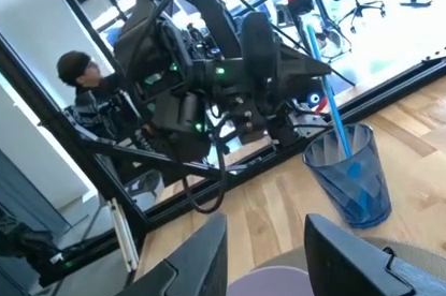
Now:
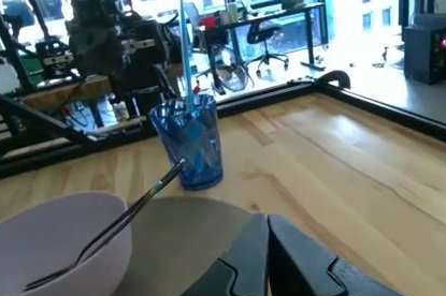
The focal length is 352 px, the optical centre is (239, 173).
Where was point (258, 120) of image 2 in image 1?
[402, 119]
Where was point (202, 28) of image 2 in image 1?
[284, 1]
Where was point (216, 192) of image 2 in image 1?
[390, 229]
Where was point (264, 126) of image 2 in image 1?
[413, 126]
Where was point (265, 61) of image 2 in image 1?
[358, 14]
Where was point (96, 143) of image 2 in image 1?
[237, 176]
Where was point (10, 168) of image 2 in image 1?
[168, 214]
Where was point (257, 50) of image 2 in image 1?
[347, 5]
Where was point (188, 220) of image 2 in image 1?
hidden
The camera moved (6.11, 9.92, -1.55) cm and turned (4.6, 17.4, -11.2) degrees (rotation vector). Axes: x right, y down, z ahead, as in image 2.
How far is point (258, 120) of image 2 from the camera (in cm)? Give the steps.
Match in image 1: (402, 119)
Lens distortion: small
With the camera's turn undone = (402, 119) rotated by (-4.6, -17.4, 11.2) degrees = (289, 171)
Shift in y = 171 − 120 = 51 px
Pixels from centre = 171 − 173 = -2 px
Depth = (focal length × move down − pixels from centre × move ahead) ÷ shift = (352 × 9.92 − (-2) × (-1.55)) ÷ 51 = (3491.84 − 3.1) ÷ 51 = 3488.74 ÷ 51 = 68.4 cm
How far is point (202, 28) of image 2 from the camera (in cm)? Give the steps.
Match in image 1: (284, 1)
Lens distortion: small
With the camera's turn undone = (284, 1) rotated by (-4.6, -17.4, 11.2) degrees = (206, 37)
Shift in y = 37 − 28 = 9 px, too small to triangulate
Depth by eye ≈ 383.7 cm
